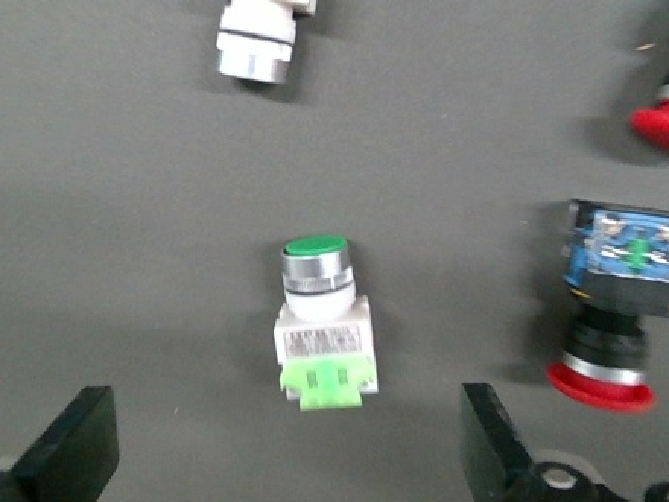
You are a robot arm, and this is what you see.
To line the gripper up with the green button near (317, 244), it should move 0.006 metres to the right and 0.039 metres up.
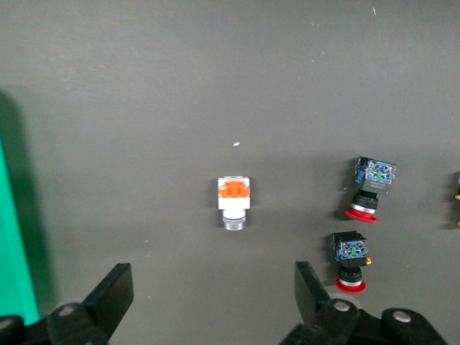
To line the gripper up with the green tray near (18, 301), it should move 0.287 metres to the left and 0.131 metres down.
